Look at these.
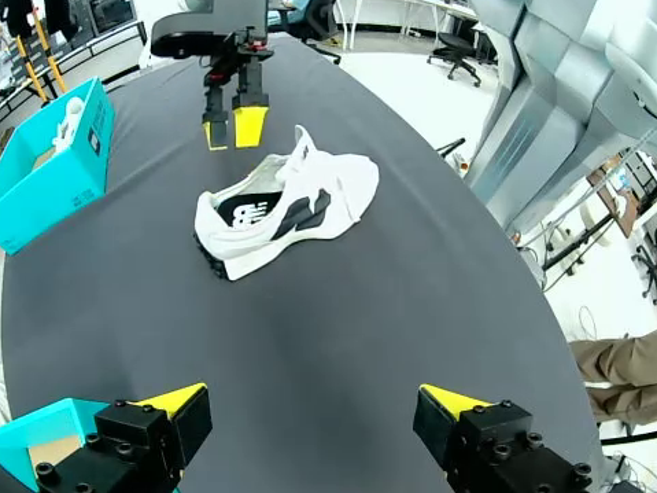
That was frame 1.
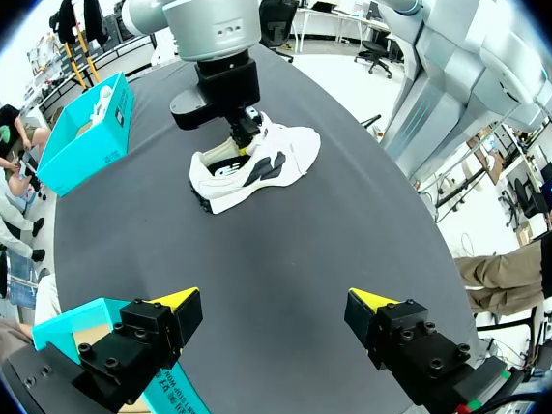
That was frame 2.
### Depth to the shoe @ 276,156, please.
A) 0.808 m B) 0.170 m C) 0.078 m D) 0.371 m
D) 0.371 m

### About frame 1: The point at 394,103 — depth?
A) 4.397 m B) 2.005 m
B) 2.005 m

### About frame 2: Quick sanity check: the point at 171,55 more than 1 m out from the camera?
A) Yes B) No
A) Yes

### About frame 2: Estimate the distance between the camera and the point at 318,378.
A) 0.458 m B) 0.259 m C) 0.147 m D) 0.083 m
B) 0.259 m

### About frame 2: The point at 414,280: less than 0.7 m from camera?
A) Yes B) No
A) Yes

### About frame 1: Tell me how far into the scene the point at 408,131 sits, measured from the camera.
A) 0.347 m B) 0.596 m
B) 0.596 m

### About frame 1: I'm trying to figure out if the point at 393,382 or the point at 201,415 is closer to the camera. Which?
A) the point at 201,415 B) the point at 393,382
A) the point at 201,415

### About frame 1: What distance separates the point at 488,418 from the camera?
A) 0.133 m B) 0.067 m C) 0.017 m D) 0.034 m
B) 0.067 m

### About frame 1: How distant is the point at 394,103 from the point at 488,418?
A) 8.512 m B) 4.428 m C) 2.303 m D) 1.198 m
C) 2.303 m

